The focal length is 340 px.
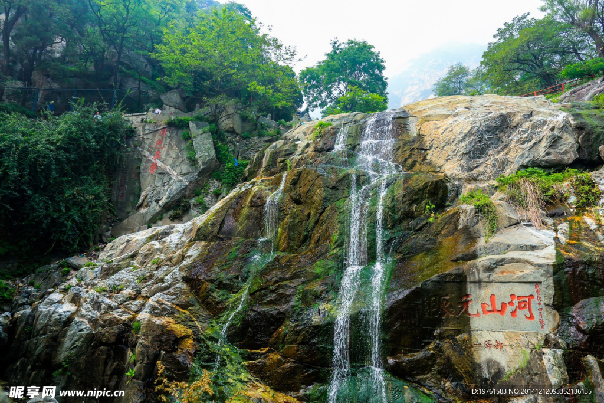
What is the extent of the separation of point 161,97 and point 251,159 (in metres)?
10.0

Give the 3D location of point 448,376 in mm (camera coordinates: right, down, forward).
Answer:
(2453, 2922, 5629)

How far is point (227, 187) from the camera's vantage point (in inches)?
616

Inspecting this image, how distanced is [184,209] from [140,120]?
629cm

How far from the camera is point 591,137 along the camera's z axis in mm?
7828

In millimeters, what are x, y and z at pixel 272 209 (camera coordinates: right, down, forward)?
(-839, 220, 9664)

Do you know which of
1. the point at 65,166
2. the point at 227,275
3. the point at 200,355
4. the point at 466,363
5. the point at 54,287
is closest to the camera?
the point at 466,363

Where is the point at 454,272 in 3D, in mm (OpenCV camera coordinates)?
(2811, 1316, 6199)

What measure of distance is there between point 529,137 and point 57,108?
21.8 meters

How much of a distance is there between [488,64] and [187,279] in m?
21.4

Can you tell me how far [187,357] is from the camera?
23.1 feet

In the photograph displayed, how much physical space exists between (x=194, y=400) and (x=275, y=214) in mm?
4847

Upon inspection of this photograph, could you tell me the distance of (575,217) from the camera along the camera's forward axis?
20.5 ft

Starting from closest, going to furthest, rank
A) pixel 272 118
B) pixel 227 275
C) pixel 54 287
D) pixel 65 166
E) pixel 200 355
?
pixel 200 355, pixel 227 275, pixel 54 287, pixel 65 166, pixel 272 118

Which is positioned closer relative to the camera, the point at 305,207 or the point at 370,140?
the point at 305,207

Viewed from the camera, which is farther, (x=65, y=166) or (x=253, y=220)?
(x=65, y=166)

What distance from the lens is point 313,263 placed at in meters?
7.77

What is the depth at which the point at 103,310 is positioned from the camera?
26.3ft

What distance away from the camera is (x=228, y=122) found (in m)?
18.4

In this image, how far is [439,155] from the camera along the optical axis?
9.42 m

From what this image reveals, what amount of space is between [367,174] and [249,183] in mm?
4130

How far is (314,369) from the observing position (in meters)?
6.39

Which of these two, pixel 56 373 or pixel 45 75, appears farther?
pixel 45 75
